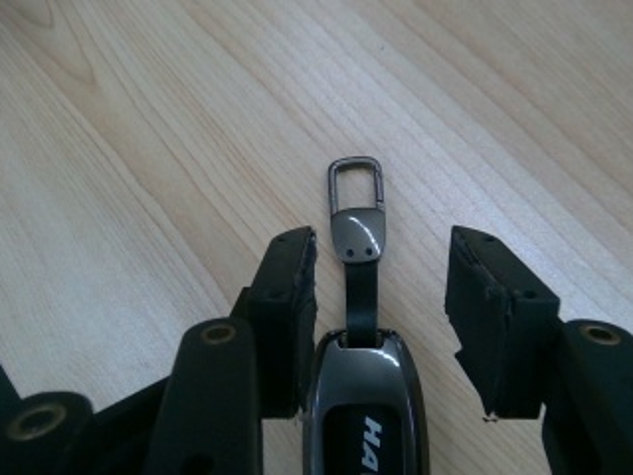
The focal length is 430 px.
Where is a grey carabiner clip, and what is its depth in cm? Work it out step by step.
Location: (359, 222)
Opposite edges: (332, 211), (383, 208)
Size in pixels = √((383 − 332)² + (211 − 208)²) = 51 px
Actual size ≈ 2.0 cm
Distance = focal length × actual size / size in pixels = 430 × 2.0 / 51 = 16.9 cm
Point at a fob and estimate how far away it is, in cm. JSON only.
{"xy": [364, 430], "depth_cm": 14.3}
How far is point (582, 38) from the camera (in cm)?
17.4
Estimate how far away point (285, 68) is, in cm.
18.5
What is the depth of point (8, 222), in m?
0.18
